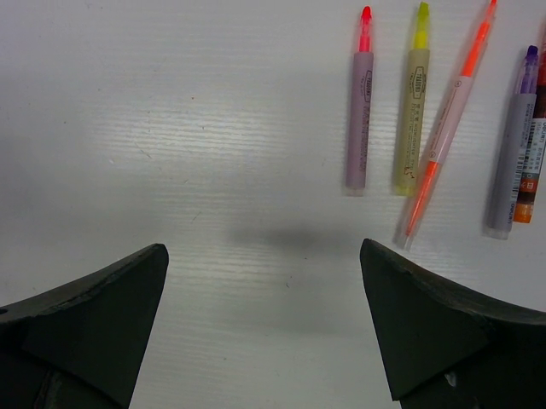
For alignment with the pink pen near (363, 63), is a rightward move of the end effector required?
yes
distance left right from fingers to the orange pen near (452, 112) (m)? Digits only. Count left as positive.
-0.106
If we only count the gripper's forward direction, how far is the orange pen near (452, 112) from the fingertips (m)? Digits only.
0.080
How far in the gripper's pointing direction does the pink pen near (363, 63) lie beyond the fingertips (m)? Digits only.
0.100
